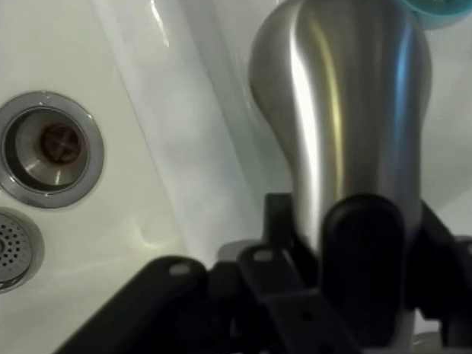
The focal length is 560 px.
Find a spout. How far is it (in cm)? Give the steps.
Position in the image: (339, 56)
Opposite edges: (270, 126), (427, 100)
Apparent size = sqrt((427 - 270)^2 + (126 - 100)^2) = 159 px
Actual size ≈ 4.3 cm
Distance from the camera = focal length * actual size / apparent size = 560 * 4.3 / 159 = 15.1 cm
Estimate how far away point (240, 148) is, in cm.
38.7
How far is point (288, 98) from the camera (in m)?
0.150
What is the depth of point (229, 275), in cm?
12.6
